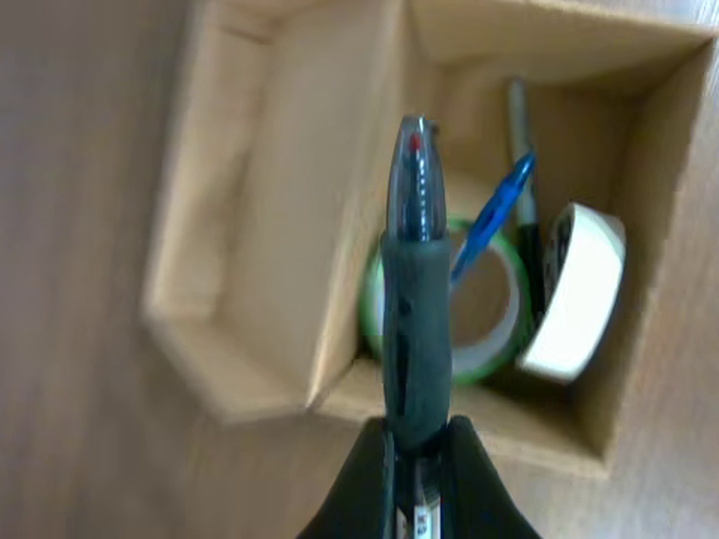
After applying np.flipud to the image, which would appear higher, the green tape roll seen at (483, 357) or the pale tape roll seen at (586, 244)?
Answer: the green tape roll
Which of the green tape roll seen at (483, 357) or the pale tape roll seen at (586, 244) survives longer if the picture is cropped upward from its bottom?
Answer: the pale tape roll
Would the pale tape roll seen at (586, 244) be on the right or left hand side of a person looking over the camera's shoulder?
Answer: right
